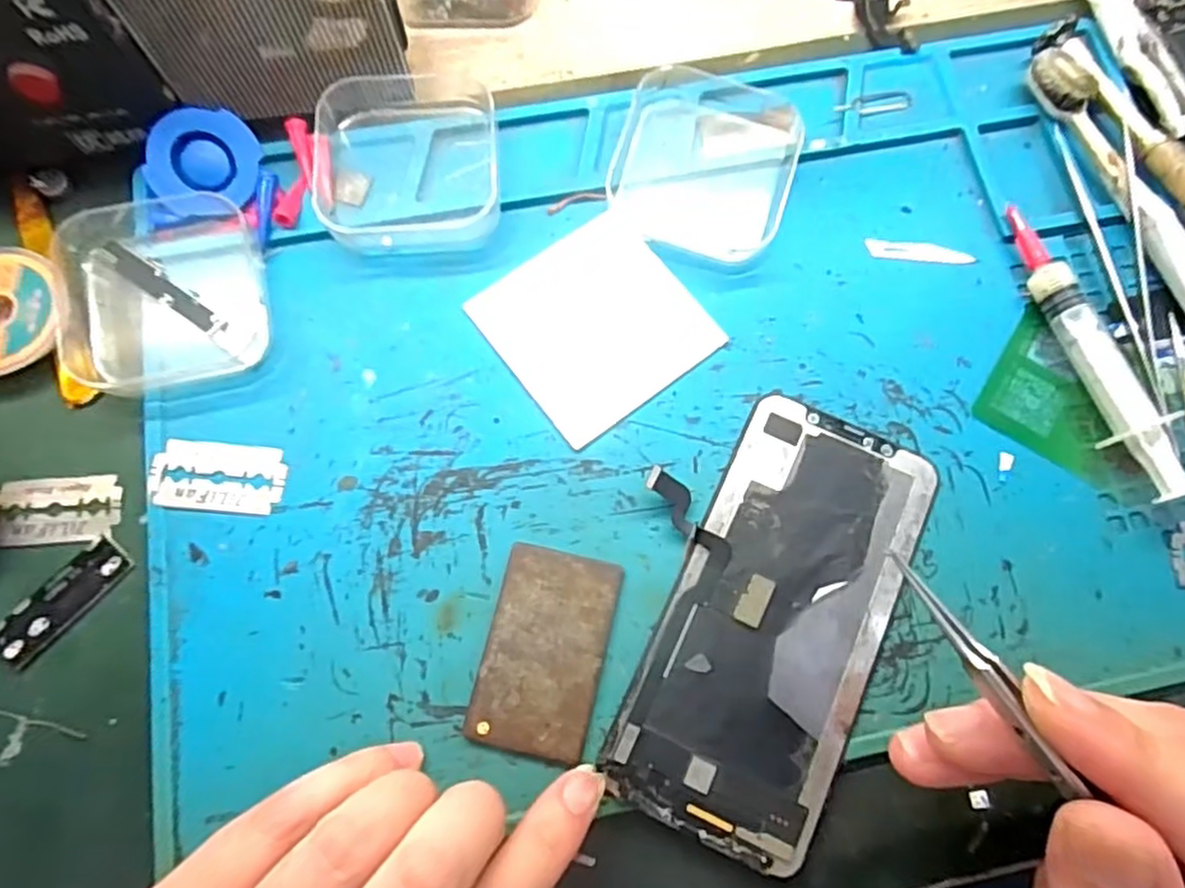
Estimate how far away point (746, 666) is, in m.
0.219
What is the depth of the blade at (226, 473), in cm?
23.0
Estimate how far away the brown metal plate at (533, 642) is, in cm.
21.8
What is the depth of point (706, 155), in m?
0.247
